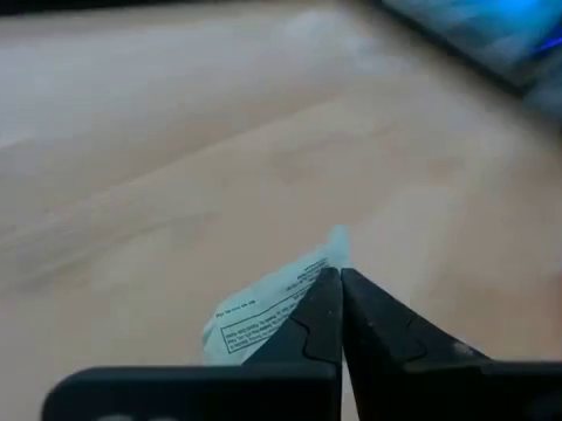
Could you tell me how far apart the spot at x=369, y=178 and the spot at x=313, y=221 really are? Roughly is fine. Write numbers in words.
six centimetres
Looking at this photo, what's the depth of the spot at x=506, y=64? Roughly is fine. Write numbers in words.
forty-one centimetres
Say the depth of the spot at x=153, y=285. Roughly is fine. Write numbers in words.
sixteen centimetres
Need depth of the spot at x=110, y=363 from the camera. Roughly is fine. Write numbers in words.
thirteen centimetres
Estimate how far from the lens the spot at x=369, y=178 is. Roughly is fine. Write numbers in words.
twenty-three centimetres
Could you estimate how far the spot at x=313, y=221 is from the camera? Roughly is fine. Write numbers in words.
twenty centimetres
